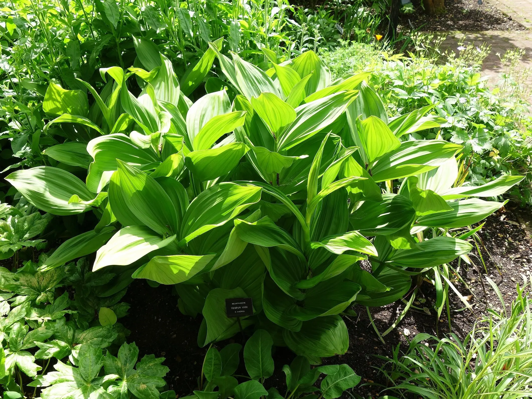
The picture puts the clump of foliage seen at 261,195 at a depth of 1.5 metres.
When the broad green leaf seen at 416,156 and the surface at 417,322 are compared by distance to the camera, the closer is the broad green leaf seen at 416,156.
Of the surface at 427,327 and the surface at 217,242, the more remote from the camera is the surface at 427,327.
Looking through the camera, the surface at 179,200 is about 1.5 metres away.
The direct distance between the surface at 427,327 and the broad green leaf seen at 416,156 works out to 0.7 metres.
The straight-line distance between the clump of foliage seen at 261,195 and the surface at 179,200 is 0.2 metres.
